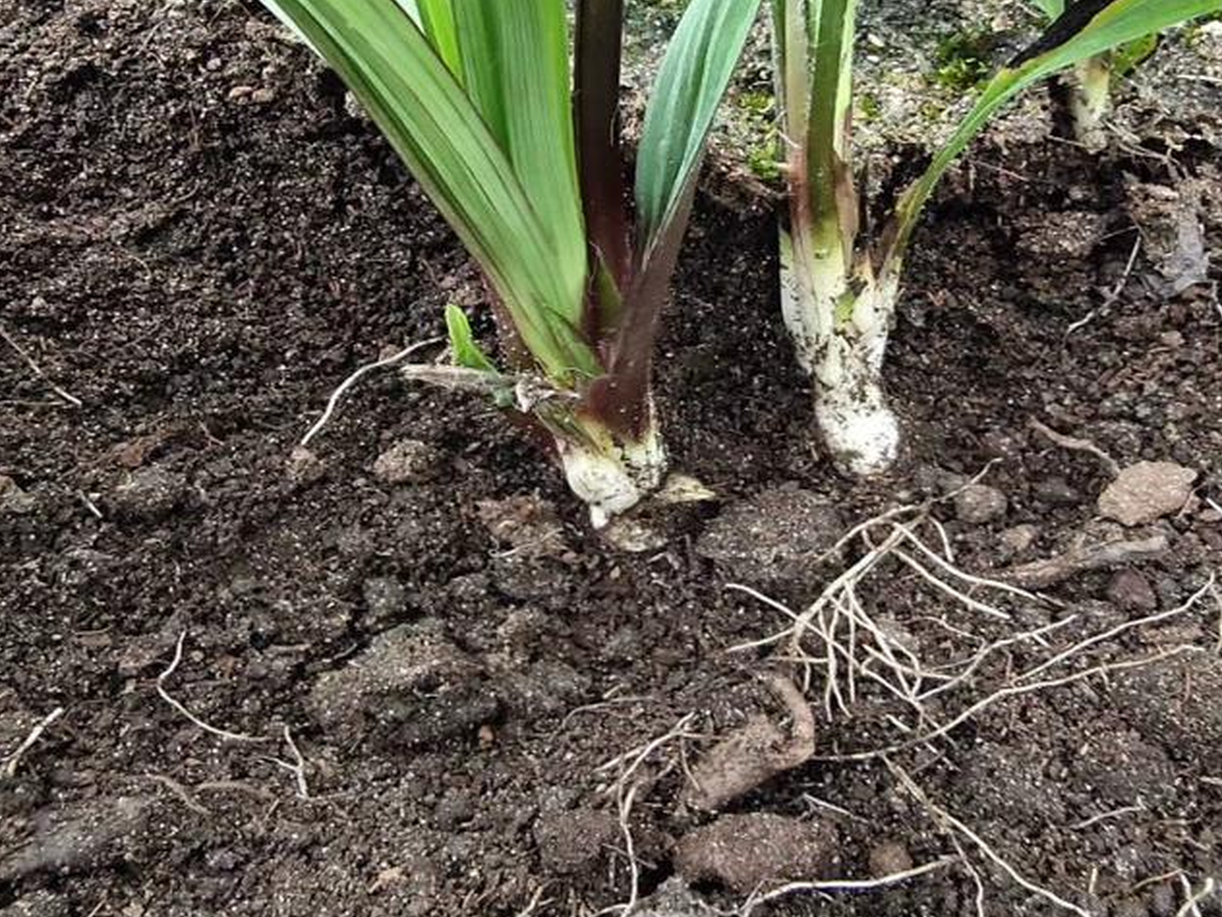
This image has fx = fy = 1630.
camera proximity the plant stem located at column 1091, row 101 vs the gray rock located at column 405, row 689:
the gray rock
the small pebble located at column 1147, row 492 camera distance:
403 millimeters
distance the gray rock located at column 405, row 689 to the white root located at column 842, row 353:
136 millimeters
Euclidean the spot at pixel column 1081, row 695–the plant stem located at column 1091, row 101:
168 millimeters
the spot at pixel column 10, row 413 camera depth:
401 millimeters
